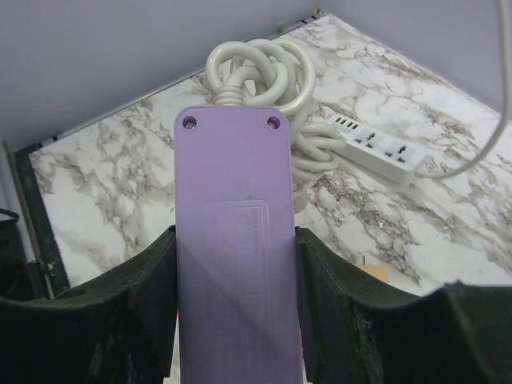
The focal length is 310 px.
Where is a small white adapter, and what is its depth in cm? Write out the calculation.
Location: (386, 155)
Endpoints: (363, 165), (380, 131)
Span in the image = √((380 − 363)² + (165 − 131)²) = 38 px
Actual span ≈ 5.8 cm
Distance = focal length × actual span ÷ span in the image = 310 × 5.8 ÷ 38 = 47.3 cm
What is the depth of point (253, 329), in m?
0.121
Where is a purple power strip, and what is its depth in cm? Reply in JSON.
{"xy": [235, 231], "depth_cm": 12.7}
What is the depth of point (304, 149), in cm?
19.2
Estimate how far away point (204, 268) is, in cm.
12.4
